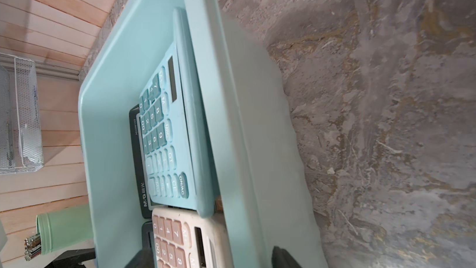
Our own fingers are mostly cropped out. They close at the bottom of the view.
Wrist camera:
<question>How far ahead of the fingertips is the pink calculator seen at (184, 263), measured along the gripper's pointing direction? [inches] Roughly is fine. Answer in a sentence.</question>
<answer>The forward distance from the fingertips along the tool axis to the pink calculator seen at (184, 263) is 1 in.</answer>
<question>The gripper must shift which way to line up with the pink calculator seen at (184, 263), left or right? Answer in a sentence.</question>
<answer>To bring the tool in line with the pink calculator seen at (184, 263), nudge it left.</answer>
